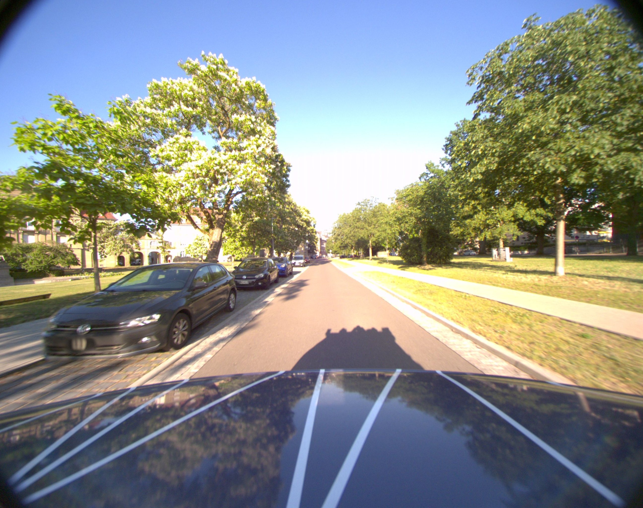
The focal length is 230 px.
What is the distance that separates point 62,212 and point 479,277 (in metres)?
16.6

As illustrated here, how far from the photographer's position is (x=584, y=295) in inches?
248

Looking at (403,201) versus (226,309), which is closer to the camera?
(226,309)

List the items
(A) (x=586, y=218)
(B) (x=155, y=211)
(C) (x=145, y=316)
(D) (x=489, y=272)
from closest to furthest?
(C) (x=145, y=316)
(B) (x=155, y=211)
(D) (x=489, y=272)
(A) (x=586, y=218)

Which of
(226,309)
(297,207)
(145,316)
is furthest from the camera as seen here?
(297,207)

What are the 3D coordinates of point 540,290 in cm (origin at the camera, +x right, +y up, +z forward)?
(709, -109, 737)

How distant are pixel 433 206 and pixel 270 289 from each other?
520 inches

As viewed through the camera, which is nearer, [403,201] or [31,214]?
[31,214]

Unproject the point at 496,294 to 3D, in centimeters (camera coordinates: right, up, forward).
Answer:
(564, -124, 733)

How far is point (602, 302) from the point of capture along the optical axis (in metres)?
5.67

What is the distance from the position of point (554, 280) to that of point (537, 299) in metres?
2.74

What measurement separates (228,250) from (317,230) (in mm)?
27631

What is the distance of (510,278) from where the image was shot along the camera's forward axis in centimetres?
961

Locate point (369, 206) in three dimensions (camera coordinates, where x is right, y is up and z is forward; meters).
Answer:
(7.88, 8.43, 37.74)

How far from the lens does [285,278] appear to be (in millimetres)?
16303

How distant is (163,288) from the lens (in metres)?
5.36

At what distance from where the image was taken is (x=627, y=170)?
5691mm

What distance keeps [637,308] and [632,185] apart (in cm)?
400

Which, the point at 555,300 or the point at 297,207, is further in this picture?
the point at 297,207

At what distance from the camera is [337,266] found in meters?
32.1

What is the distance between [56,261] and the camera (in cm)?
3790

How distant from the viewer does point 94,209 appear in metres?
6.90

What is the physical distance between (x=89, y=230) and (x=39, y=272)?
4534cm
